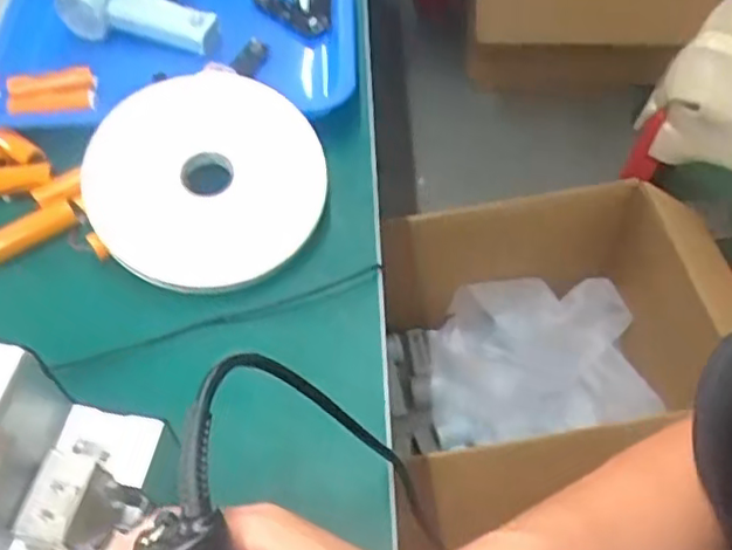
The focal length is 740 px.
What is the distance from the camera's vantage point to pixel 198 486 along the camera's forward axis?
286 millimetres

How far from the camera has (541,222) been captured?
3.840ft

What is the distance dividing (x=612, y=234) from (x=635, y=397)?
29.0cm

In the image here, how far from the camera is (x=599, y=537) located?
35.7 cm

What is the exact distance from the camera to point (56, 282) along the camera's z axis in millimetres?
553

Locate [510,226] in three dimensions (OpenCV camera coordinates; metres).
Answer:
(0.229, -0.077, 1.172)

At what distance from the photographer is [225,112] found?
23.16 inches

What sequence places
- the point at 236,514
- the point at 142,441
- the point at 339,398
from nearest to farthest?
the point at 236,514 → the point at 142,441 → the point at 339,398

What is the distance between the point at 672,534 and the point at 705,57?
0.897 m

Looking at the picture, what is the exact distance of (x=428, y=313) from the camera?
4.529 feet

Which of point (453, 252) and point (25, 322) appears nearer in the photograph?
point (25, 322)

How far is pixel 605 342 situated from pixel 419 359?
314mm

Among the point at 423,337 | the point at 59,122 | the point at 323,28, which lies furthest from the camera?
the point at 423,337

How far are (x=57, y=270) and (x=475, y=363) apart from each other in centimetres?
82.1

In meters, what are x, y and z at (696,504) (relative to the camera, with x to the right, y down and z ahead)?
(0.166, 0.116, 0.373)

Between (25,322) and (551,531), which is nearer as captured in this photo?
(551,531)

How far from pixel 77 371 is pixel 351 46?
36.4 cm

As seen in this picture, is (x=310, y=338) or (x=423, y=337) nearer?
(x=310, y=338)

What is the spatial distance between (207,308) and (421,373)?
30.93 inches

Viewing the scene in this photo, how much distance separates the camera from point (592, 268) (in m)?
1.256

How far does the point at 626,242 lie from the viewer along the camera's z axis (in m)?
1.202

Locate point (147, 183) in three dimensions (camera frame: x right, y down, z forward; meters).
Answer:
(-0.165, -0.069, 0.558)

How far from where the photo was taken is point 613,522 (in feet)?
1.205
